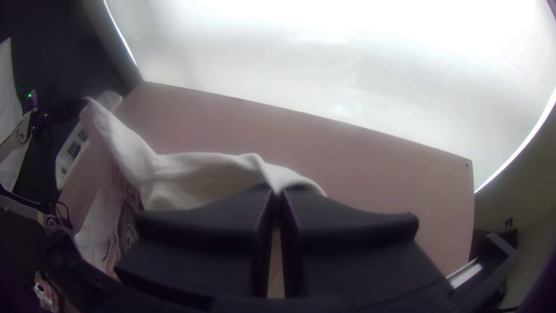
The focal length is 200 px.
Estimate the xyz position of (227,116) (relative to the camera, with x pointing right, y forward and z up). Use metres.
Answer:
(-0.127, 0.487, 0.040)

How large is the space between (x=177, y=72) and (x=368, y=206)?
89.1cm

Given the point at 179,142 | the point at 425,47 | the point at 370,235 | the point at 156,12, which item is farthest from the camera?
the point at 156,12

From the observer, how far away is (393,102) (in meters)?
0.45

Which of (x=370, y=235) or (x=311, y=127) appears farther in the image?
(x=311, y=127)

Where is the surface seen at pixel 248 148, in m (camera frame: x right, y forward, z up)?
(-0.064, 0.417, -0.032)

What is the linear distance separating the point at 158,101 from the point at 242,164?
0.63 m

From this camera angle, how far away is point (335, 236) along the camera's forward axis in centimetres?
3.7

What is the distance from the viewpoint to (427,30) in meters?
0.28

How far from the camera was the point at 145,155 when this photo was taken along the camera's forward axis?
14.4cm

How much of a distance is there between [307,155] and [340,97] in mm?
232

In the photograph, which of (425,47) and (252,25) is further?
(252,25)

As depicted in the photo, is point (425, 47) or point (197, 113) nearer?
point (425, 47)

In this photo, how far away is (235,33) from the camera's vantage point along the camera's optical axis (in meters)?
0.51

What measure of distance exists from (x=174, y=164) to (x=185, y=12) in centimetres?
60.3

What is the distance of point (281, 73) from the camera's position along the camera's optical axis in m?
0.56

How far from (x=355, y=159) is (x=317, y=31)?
0.971ft

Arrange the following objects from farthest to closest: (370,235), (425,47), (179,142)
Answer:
1. (179,142)
2. (425,47)
3. (370,235)

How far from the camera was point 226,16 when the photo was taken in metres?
0.48

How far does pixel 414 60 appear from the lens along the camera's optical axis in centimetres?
34.5

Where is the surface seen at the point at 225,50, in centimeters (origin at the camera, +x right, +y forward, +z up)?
(-17.0, 57.9, 26.3)

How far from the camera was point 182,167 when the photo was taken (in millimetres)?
137

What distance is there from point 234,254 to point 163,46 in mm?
912
